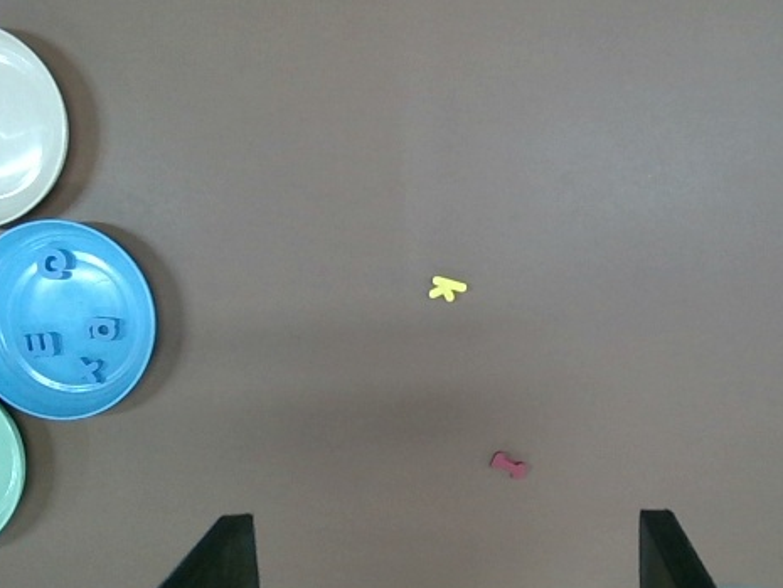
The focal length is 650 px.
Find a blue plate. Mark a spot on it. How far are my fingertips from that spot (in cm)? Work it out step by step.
Where the fingertips would meet: at (447, 523), depth ≈ 16.4 cm
Blue plate: at (58, 320), depth ≈ 65.8 cm
Forward = object depth - fingertip depth = 65.8 - 16.4 = 49.4 cm
Right of the fingertips ≈ -42.9 cm
Down from the fingertips ≈ -2.4 cm
Total distance = √(forward² + right² + down²) = √(49.4² + (-42.9)² + (-2.4)²) = 65.5 cm
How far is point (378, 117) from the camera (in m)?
0.627
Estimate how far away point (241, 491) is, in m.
0.668
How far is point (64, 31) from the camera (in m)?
0.637
